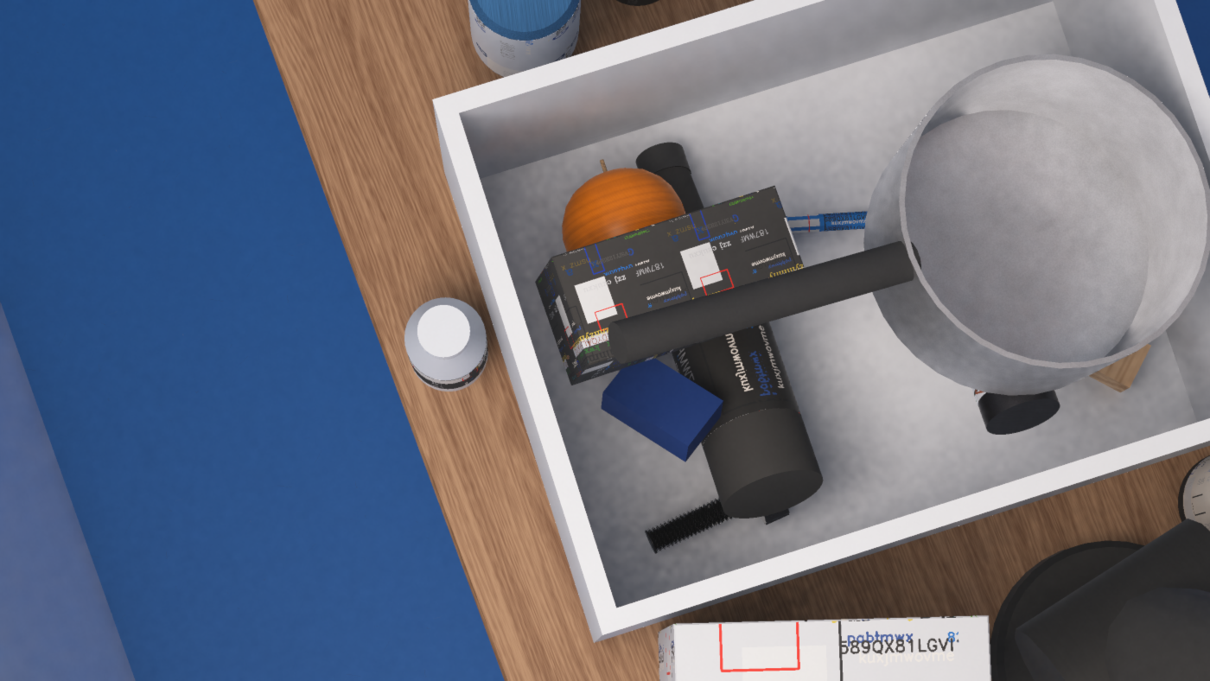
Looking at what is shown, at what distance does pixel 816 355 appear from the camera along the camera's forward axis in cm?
180.7

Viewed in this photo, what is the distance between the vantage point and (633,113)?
1.764m

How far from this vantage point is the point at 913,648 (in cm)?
159.0

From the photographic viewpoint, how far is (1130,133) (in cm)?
163.4

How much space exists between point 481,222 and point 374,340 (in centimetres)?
109.5

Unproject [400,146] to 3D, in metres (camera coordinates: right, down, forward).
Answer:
(-0.125, -0.118, 1.819)

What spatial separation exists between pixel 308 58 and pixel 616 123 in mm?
199

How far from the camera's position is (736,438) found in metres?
1.695

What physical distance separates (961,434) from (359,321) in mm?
980

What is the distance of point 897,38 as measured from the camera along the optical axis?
179.5 centimetres

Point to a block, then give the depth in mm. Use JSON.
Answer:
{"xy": [662, 406], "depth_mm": 1683}

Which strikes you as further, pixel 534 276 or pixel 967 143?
pixel 534 276

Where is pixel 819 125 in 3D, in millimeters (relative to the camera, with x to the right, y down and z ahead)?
(131, -131, 1824)

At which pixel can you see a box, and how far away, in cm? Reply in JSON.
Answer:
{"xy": [660, 273], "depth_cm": 163.0}

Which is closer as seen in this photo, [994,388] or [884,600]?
[994,388]

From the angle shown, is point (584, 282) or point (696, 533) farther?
point (696, 533)

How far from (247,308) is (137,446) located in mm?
157

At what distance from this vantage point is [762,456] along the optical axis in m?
1.686

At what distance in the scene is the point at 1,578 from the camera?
2112mm
